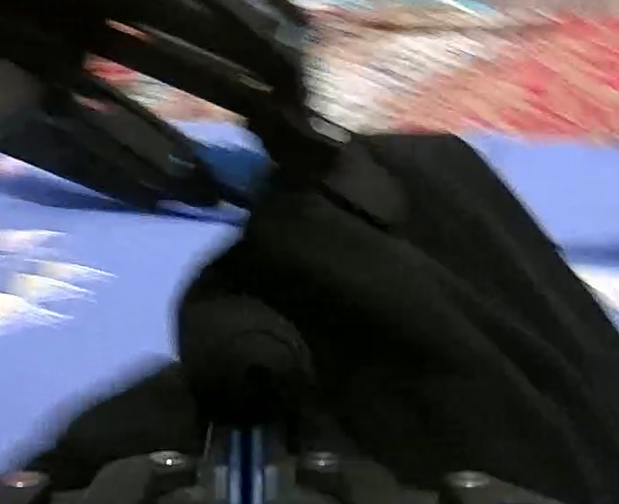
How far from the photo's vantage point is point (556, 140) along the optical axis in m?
0.629

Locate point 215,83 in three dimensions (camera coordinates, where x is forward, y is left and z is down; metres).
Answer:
(0.142, 0.020, -0.036)

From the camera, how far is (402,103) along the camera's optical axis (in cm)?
72.9

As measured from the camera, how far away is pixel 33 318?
520mm

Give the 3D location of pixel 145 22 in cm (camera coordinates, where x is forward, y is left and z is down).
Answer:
(13.5, 3.4, -4.9)

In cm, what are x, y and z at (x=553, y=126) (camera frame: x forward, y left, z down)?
(64.5, -24.7, -12.6)

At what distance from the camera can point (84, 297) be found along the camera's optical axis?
0.551 m

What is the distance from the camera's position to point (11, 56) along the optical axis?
0.150 metres

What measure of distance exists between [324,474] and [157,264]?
53.2 cm

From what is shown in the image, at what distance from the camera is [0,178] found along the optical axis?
34.97 inches

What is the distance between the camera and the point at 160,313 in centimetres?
52.6

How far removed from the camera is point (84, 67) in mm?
152

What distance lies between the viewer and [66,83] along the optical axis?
0.155 meters

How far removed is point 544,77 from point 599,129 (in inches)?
5.32
